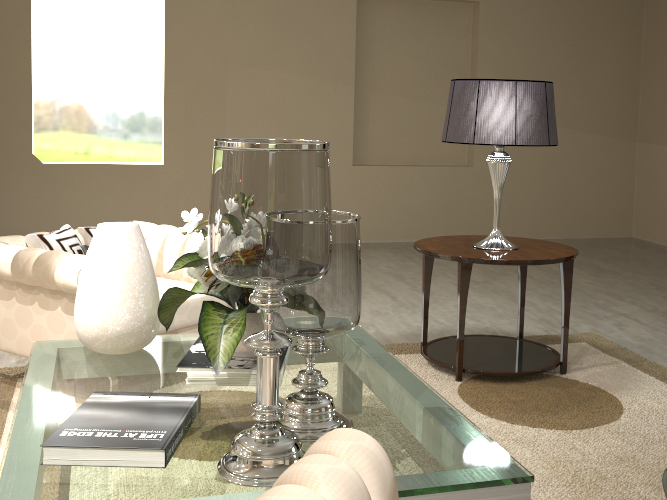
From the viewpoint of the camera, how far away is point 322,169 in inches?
68.4

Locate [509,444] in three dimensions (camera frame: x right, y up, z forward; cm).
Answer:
(56, -62, 284)

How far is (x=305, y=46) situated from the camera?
261 inches

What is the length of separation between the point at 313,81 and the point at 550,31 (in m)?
2.07

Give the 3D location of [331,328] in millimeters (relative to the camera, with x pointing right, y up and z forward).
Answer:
(-5, -175, 1994)

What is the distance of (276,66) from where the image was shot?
661 cm

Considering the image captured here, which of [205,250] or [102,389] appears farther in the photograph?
[102,389]

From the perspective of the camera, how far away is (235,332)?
234 centimetres

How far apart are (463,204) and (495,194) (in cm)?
362

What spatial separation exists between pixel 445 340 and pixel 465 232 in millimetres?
3428

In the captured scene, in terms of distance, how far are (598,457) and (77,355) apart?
5.17 m

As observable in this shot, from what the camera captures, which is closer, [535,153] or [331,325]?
[331,325]

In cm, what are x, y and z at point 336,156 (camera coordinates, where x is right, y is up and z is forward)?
(3, 73, 684)

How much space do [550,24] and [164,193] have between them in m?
3.41

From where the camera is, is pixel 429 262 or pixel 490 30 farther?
pixel 490 30

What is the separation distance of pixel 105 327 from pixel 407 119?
15.8 feet

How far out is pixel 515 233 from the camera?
24.1 feet

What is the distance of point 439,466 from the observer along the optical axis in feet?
18.2

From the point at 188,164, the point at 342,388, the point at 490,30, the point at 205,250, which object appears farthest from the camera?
the point at 490,30

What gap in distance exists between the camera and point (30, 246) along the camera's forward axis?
324cm

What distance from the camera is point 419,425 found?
5.57 metres

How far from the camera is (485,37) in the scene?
7.00 metres

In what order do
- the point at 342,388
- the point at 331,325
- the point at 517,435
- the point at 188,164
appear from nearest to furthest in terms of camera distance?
the point at 331,325 < the point at 517,435 < the point at 342,388 < the point at 188,164
